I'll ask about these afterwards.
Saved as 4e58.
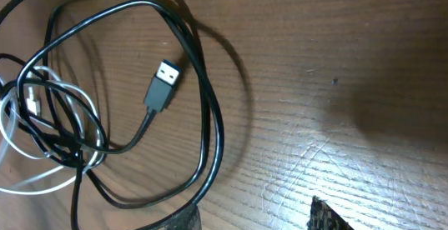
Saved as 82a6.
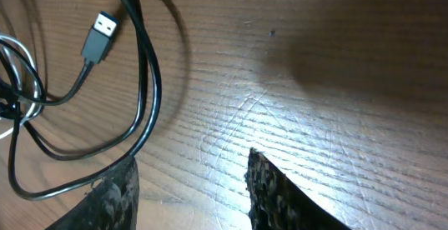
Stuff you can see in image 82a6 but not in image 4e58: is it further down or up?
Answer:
Down.
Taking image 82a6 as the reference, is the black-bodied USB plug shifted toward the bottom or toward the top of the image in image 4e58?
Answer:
Toward the bottom.
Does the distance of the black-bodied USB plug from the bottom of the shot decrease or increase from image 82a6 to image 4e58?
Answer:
Decrease.
